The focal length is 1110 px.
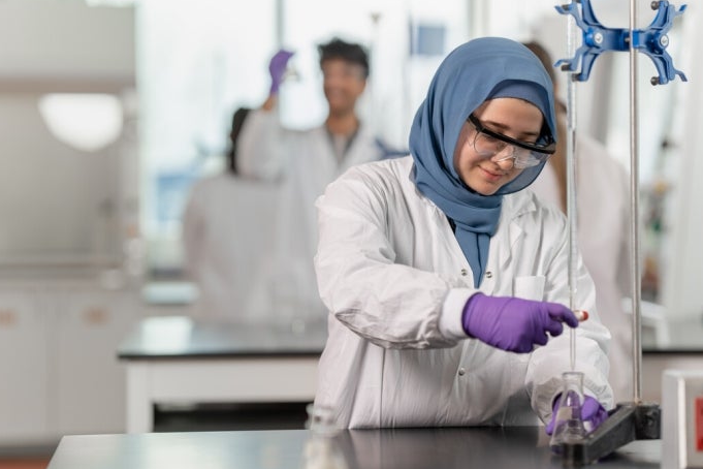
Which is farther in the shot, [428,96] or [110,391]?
[110,391]

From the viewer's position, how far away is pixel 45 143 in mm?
5662

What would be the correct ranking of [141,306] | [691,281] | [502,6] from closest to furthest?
[691,281] → [141,306] → [502,6]

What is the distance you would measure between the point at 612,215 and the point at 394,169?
1.32 meters

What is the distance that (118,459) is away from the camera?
169cm

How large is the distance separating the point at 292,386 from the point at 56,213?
2.85 m

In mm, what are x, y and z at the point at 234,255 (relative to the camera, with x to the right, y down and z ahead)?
(-523, 95, 4997)

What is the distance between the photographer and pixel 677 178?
4107 mm

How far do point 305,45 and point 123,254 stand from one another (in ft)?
6.59

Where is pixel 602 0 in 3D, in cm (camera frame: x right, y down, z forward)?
(98, -91, 433)

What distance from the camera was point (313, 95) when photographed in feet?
22.6

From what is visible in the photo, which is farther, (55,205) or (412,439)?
(55,205)

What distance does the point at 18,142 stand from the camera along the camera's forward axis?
5648mm

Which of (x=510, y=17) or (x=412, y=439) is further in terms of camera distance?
(x=510, y=17)

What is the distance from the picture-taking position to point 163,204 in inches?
270

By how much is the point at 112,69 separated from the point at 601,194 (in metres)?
3.08

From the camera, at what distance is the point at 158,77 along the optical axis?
22.2ft

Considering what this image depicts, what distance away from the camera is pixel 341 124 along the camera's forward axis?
4.13 metres

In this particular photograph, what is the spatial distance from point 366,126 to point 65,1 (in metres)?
2.04

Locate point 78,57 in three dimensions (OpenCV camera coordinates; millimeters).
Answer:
(-1342, -872, 5496)

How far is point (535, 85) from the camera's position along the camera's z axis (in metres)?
1.82

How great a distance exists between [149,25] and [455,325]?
5.52 metres

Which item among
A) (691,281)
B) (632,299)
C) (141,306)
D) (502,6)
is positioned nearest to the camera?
(632,299)
